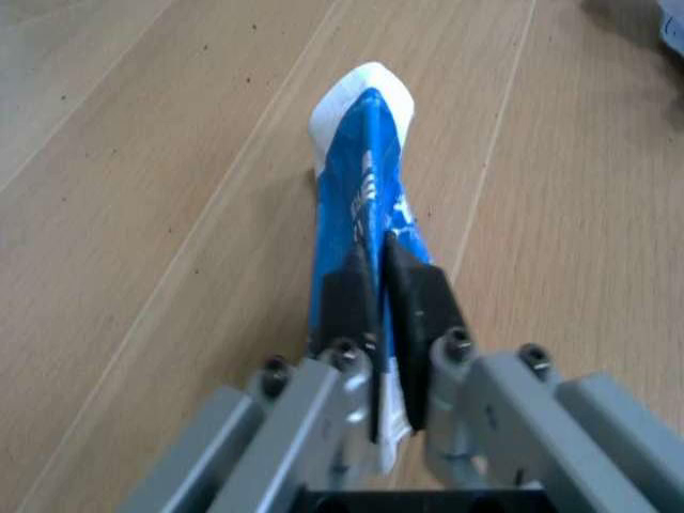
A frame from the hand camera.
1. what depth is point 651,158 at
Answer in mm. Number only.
207
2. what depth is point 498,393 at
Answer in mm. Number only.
73
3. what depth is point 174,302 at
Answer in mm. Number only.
197
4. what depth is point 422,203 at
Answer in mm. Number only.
207
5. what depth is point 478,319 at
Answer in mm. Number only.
180
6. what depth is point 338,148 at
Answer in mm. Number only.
153
